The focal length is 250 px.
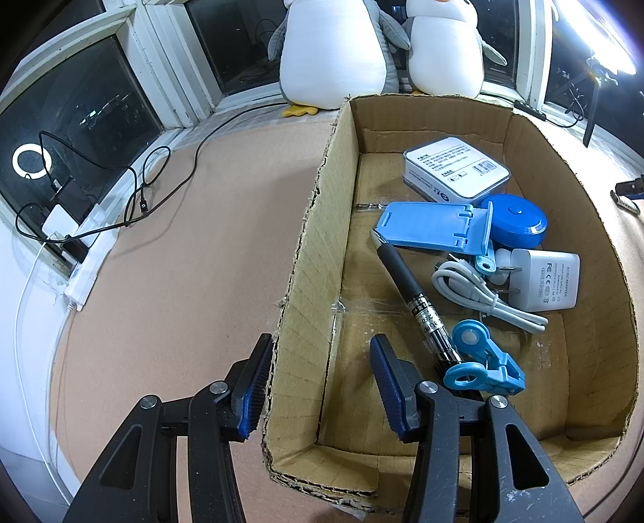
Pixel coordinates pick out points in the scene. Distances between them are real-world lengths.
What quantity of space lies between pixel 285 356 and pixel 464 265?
0.330 feet

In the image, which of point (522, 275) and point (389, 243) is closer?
point (522, 275)

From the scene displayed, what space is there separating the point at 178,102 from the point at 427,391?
0.61m

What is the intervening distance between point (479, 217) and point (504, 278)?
40 millimetres

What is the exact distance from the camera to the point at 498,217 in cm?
12.0

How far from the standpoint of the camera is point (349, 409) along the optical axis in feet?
0.37

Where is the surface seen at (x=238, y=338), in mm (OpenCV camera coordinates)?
(-56, 42, 153)

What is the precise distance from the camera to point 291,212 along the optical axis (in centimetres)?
20.1

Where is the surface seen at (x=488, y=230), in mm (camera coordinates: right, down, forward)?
(94, -25, 116)

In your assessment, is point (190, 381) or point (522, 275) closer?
point (522, 275)

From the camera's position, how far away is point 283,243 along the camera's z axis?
0.608ft

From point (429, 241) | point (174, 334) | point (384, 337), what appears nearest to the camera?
point (384, 337)

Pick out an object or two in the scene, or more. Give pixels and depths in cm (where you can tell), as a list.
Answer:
- blue round case [519, 221]: 11.4 cm
- white charger [543, 281]
- cardboard box [306, 257]: 10.2 cm
- white tin [455, 169]: 14.8 cm
- black pen [411, 294]: 12.6 cm
- blue clip [483, 362]

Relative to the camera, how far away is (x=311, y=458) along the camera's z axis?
0.08 meters

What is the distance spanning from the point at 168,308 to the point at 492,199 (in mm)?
258

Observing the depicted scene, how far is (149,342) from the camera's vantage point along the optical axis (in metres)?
0.16

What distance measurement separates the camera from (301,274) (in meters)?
0.10

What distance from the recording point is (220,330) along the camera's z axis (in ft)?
0.52
